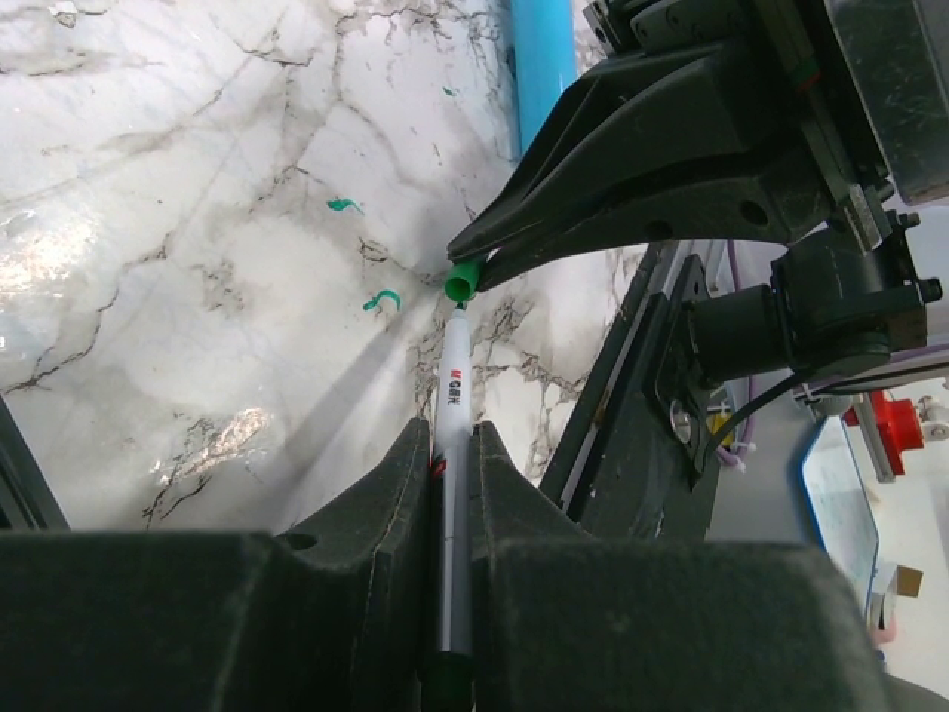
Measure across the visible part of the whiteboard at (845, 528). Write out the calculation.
Real size ≈ 20.9 cm
Edges: (818, 435), (868, 603)
Size in pixels = √((868 - 818)² + (603 - 435)²) = 175 px
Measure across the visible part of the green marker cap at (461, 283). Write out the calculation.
Real size ≈ 1.5 cm
Edges: (456, 302), (468, 261)
Size in pixels = √((468 - 456)² + (302 - 261)²) = 43 px
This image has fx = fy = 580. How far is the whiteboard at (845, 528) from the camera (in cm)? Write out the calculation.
Depth = focal length × real size / size in pixels = 580 × 20.9 / 175 = 69.3 cm
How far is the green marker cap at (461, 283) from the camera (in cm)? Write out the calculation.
Depth = focal length × real size / size in pixels = 580 × 1.5 / 43 = 20.2 cm
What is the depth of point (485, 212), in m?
0.217
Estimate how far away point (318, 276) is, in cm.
18.5
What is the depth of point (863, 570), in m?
0.721
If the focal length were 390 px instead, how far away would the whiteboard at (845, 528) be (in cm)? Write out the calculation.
Depth = focal length × real size / size in pixels = 390 × 20.9 / 175 = 46.6 cm
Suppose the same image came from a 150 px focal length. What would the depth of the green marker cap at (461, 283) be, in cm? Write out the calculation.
Depth = focal length × real size / size in pixels = 150 × 1.5 / 43 = 5.2 cm
